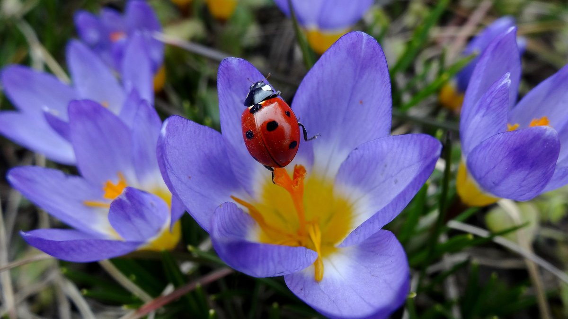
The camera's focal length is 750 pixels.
**How far are the crocus petal at (344,99) and the red ladybug shell at (271,133) from each other? Tell me briefly.**
Somewhere around 1 centimetre.

**What's the distance to the crocus petal at (344,99) from the camera position? Tell me briefly.**
7 centimetres from the camera.

**Planning a pinch grasp: is the crocus petal at (344,99) narrower than the 2 centimetres finger gap? Yes or no?**
yes

